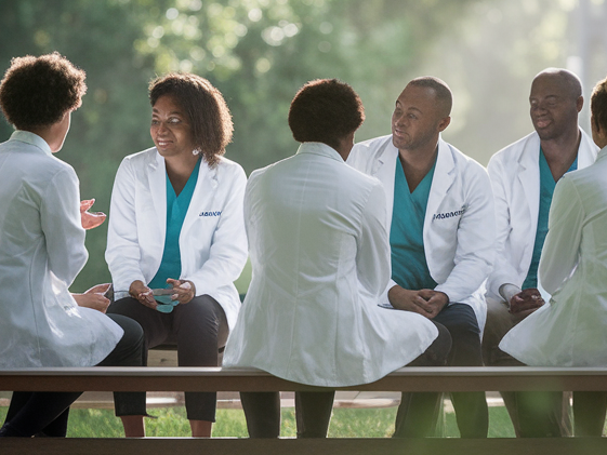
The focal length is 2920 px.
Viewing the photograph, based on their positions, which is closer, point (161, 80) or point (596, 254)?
point (596, 254)

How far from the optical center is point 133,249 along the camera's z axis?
46.3ft

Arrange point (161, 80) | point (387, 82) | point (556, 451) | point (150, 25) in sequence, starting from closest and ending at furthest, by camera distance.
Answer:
point (556, 451)
point (161, 80)
point (150, 25)
point (387, 82)

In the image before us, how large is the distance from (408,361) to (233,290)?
7.84 feet

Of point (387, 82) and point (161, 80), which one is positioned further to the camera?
point (387, 82)

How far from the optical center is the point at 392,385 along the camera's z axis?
11.4 meters

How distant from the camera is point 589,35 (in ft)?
103

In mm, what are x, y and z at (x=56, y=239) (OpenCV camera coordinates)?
(-992, 48, 11812)

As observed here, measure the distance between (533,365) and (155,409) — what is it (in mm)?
4549

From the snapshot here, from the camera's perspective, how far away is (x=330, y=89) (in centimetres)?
1185

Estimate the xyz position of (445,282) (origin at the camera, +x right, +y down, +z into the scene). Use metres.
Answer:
(0.66, 0.26, 13.63)

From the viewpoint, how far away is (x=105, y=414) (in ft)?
57.1

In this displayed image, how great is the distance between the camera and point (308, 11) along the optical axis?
1745 inches

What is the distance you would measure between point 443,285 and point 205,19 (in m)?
28.5

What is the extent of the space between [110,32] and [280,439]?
78.3 feet

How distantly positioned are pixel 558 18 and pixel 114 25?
34.1 meters

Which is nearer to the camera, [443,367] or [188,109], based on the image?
[443,367]

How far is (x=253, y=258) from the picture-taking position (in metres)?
11.9

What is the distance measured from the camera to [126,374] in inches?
435

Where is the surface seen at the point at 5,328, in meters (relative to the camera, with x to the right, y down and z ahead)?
(-1.19, 0.40, 11.74)

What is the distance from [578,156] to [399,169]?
3.21 ft

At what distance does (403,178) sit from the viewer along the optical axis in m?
14.2

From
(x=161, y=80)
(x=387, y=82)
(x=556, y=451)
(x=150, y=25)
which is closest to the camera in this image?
(x=556, y=451)
